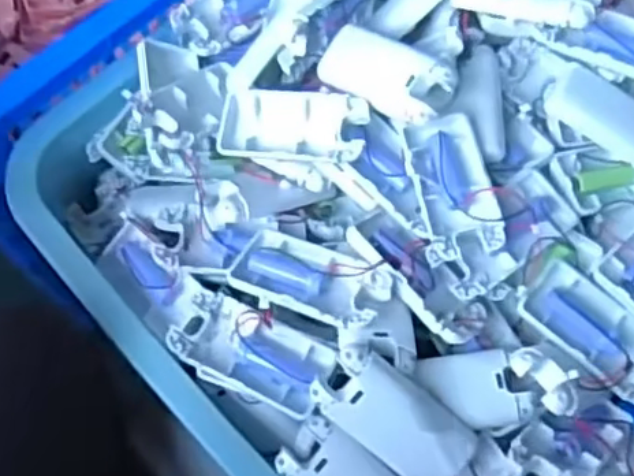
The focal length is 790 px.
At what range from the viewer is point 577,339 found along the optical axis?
46.2 cm

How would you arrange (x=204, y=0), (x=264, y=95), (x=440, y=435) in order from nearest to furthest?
(x=440, y=435)
(x=264, y=95)
(x=204, y=0)

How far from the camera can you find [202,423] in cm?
46.5

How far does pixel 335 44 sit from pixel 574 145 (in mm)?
169

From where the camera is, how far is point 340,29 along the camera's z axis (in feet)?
1.675

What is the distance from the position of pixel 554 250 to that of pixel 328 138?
157mm

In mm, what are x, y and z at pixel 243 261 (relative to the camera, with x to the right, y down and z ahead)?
(-44, 14, 478)

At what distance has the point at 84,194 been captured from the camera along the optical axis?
0.579 metres

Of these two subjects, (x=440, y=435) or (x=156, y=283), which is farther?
(x=156, y=283)

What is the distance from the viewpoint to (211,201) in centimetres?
49.9

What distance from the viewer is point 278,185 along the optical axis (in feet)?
1.676

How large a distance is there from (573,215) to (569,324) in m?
0.070

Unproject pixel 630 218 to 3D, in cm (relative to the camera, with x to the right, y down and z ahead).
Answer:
(19.7, -1.3, 48.9)

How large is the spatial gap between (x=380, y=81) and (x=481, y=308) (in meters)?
0.157

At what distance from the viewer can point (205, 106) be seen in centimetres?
52.7

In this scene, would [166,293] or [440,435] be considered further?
[166,293]

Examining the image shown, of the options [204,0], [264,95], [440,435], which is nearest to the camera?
[440,435]

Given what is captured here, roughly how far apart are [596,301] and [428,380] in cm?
11.5

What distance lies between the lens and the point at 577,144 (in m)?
0.508

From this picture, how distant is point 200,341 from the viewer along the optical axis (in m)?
0.465

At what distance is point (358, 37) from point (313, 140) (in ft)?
0.240

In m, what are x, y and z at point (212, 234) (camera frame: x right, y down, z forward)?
(-0.065, -0.003, 0.495)

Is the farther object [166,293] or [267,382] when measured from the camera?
[166,293]
